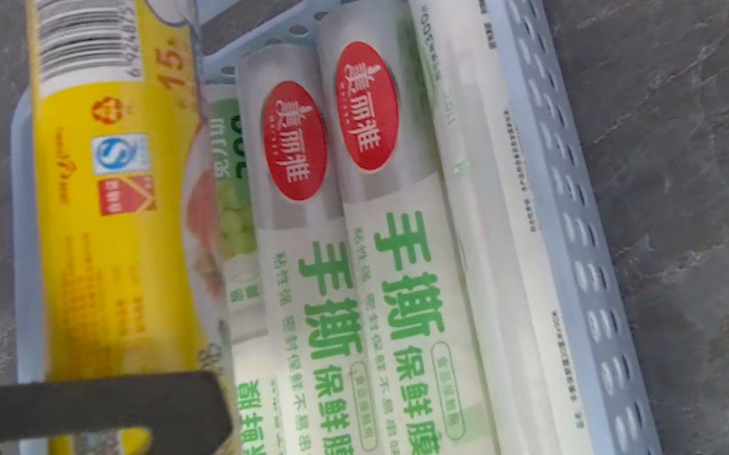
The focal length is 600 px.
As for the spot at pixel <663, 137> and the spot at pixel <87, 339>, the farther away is the spot at pixel <663, 137>.
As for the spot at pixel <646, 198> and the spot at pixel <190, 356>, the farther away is the spot at pixel <646, 198>.
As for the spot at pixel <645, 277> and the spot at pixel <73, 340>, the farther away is the spot at pixel <645, 277>.
